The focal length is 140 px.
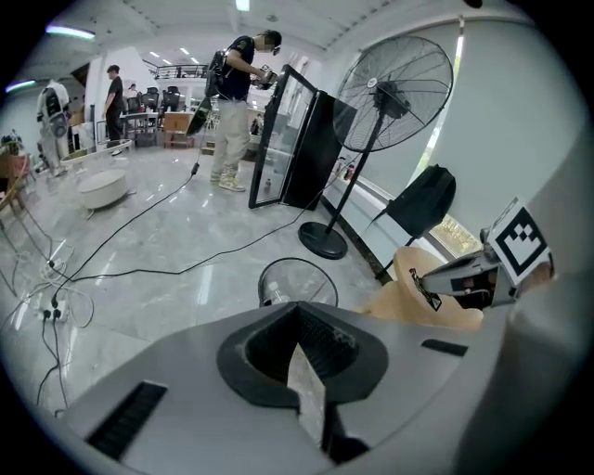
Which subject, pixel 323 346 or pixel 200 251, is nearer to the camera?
pixel 323 346

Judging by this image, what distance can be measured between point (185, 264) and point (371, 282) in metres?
1.106

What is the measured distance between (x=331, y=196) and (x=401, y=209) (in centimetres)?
86.3

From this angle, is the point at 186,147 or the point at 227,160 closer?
the point at 227,160

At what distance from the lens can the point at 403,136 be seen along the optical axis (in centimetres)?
53.7

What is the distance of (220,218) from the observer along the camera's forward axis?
0.897m

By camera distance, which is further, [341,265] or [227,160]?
[227,160]

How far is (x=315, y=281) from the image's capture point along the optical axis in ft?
1.544

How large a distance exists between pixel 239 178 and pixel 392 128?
1587 mm

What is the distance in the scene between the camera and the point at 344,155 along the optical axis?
147.1 cm

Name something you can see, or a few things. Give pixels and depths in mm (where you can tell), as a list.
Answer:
- bin (298,282): 509 mm
- glass-door cabinet (291,139)

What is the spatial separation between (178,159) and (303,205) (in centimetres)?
214.1

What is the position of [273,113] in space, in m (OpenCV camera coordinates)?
(-0.134, -0.747, 0.684)

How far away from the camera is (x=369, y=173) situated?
1273 millimetres

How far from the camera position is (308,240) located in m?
0.960

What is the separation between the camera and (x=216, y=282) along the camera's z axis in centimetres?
55.9

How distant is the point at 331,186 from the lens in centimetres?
155.9

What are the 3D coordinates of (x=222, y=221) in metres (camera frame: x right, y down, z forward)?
(-0.494, -0.104, 0.882)
